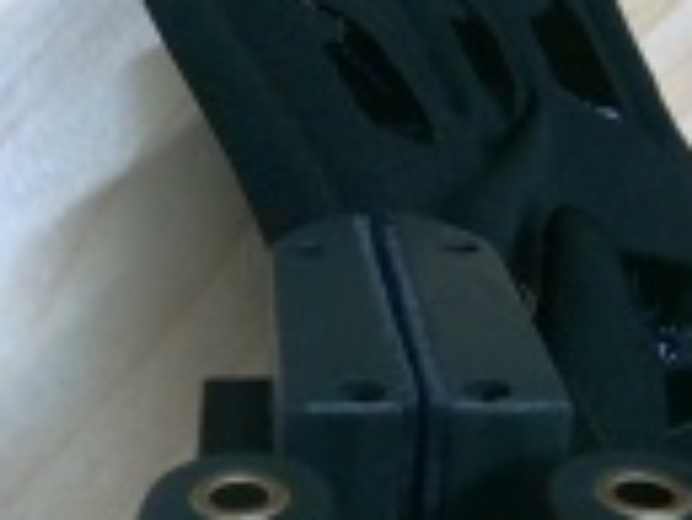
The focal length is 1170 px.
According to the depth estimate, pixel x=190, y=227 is 15.6 centimeters from the camera.
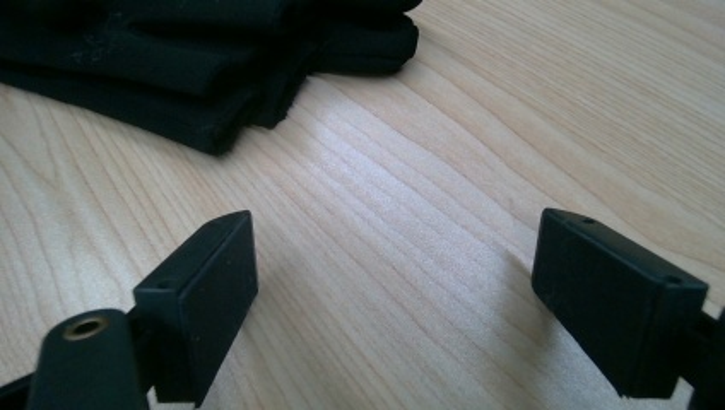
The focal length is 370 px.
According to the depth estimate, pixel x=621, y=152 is 12.6 centimeters from the camera.
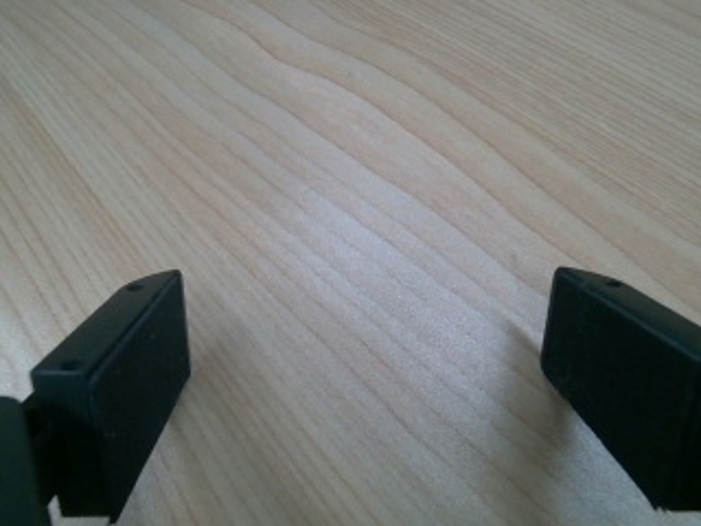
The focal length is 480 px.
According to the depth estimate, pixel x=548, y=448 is 9.8 centimeters from the camera.
